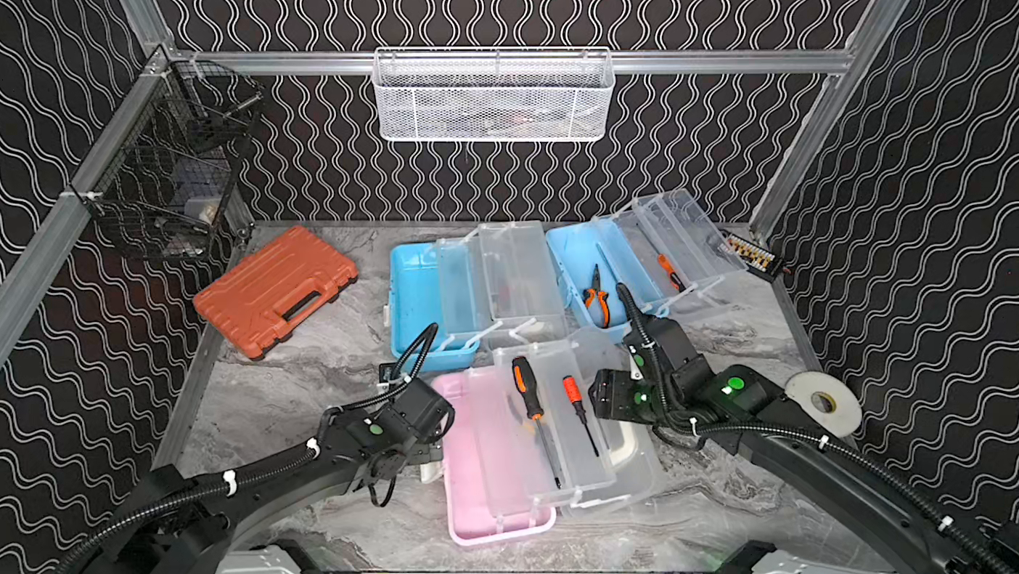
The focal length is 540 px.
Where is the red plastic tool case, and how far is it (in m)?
(258, 303), 1.028 m
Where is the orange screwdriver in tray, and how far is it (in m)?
(662, 260), 1.035 m
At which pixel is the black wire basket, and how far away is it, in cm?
(174, 166), 96.8 cm
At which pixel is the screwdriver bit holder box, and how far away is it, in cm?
(760, 259), 113.6 cm
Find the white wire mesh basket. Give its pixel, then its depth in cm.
(469, 88), 60.8 cm
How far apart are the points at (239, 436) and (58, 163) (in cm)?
48.9
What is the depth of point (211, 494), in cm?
45.4
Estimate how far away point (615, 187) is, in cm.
119.3
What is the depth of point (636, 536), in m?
0.823
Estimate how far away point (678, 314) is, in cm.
103.0
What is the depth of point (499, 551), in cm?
80.6
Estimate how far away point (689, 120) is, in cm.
106.3
